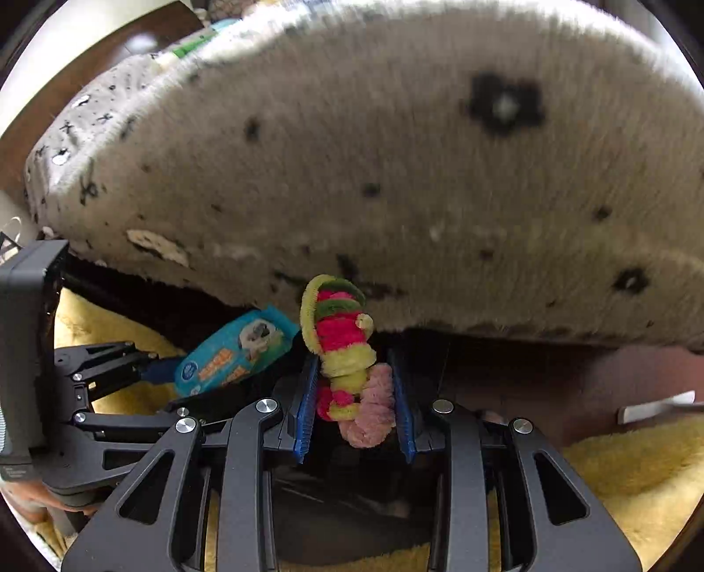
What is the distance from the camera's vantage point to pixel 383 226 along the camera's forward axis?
12.6 centimetres

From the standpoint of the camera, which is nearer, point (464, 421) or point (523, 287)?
point (464, 421)

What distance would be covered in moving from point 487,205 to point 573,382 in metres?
0.505

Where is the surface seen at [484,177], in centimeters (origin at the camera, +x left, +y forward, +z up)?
(-5.0, 8.6, 4.2)

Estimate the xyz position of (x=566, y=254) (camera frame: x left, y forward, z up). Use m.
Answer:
(-0.104, 0.100, 0.017)

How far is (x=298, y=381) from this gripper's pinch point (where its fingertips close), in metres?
0.040

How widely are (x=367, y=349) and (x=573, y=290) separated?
0.403 ft

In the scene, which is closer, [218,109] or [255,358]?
[218,109]

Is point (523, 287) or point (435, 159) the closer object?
point (435, 159)

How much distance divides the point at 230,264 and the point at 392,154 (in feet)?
0.515

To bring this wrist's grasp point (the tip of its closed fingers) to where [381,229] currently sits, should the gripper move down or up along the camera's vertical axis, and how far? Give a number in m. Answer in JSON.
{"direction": "up", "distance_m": 0.065}

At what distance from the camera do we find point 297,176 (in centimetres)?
11.1

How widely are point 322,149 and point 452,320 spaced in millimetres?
143

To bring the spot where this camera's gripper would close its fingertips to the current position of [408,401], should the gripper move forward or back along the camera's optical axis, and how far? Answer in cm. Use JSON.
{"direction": "back", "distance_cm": 4.7}

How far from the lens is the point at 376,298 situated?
0.182m

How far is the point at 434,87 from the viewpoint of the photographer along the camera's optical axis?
68 mm

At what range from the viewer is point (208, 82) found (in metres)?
0.090

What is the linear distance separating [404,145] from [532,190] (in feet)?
0.171

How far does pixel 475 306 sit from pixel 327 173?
12.1 cm

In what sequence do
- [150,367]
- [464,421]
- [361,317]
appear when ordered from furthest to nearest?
[150,367] > [361,317] > [464,421]

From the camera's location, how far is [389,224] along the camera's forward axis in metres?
0.123

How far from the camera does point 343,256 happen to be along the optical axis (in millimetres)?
154

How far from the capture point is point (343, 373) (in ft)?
0.343

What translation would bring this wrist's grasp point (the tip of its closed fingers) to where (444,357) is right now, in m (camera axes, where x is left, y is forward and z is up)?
(-0.095, 0.133, -0.034)

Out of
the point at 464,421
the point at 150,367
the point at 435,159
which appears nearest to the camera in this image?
the point at 464,421

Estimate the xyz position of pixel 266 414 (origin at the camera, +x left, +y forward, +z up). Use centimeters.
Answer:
(2.6, 7.3, -3.8)

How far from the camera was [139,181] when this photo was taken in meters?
0.138
